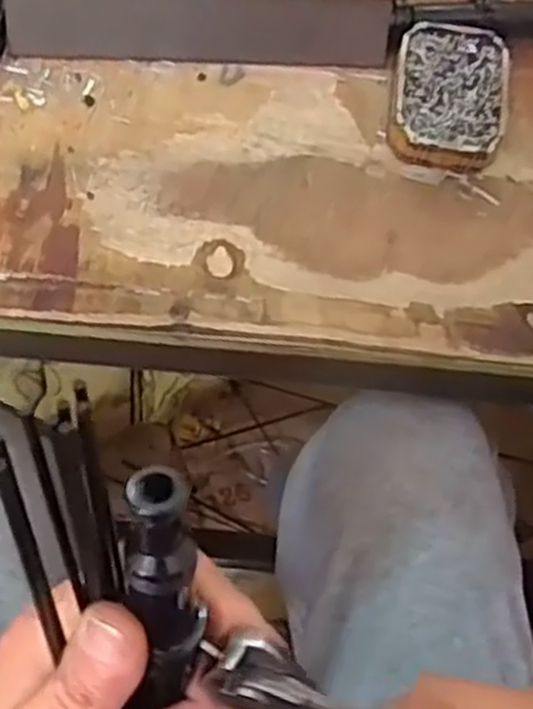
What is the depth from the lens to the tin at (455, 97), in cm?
47.0
